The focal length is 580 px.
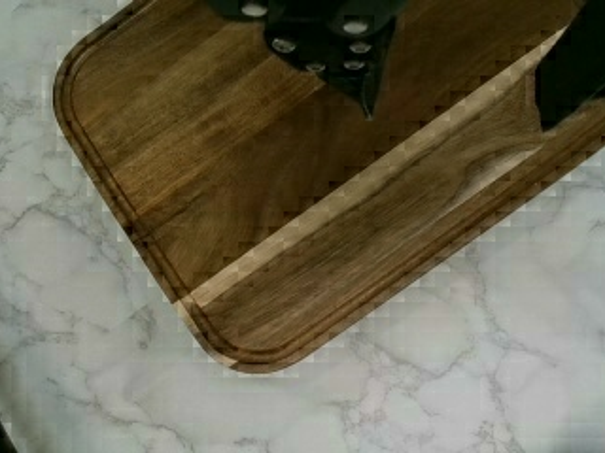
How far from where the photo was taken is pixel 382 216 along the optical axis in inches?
16.89

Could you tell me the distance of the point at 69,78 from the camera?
0.485 meters

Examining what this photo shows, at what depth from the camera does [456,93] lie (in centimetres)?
42.7

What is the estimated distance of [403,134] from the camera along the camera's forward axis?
0.431 metres

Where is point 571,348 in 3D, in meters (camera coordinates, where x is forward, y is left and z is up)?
(0.408, -0.193, -0.088)

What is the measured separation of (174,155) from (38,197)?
0.400 feet

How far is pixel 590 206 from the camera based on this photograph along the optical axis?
417 millimetres

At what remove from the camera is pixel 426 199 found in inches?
16.74

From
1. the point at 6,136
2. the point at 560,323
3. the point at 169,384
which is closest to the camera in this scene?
the point at 560,323

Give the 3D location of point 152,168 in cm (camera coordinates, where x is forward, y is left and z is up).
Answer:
(45.9, 11.5, 4.4)

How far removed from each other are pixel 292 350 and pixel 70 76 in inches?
11.10

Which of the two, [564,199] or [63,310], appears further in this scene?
[63,310]

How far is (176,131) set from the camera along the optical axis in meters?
0.459

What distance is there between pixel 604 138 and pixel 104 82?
38.5cm

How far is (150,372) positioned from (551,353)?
0.299 meters

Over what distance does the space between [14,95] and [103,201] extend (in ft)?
0.396

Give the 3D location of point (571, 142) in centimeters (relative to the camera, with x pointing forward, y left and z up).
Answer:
(41.4, -19.7, 6.2)

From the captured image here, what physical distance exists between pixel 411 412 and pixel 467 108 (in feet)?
0.747

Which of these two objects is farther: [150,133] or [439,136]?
[150,133]

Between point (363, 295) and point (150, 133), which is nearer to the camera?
point (363, 295)

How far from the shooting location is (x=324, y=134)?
441mm

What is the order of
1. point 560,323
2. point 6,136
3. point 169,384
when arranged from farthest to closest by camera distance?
1. point 6,136
2. point 169,384
3. point 560,323

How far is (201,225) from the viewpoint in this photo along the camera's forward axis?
0.449m
